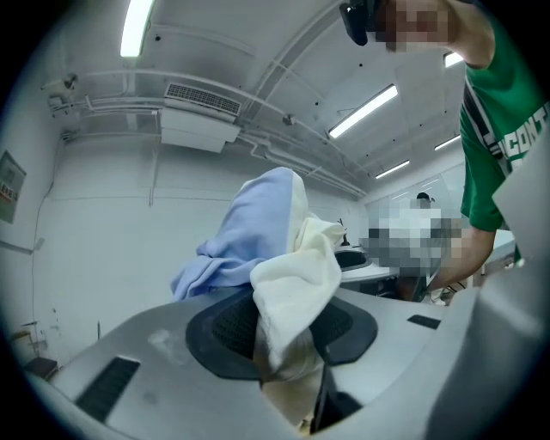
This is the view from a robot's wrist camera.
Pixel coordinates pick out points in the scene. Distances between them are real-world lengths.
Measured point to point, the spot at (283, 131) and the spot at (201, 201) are 2.12 meters apart.
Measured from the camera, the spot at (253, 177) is 2.26 meters away.
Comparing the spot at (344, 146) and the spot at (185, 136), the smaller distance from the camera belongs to the spot at (185, 136).
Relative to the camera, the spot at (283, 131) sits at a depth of 2.40 meters.
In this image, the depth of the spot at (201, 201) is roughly 1.59 meters.
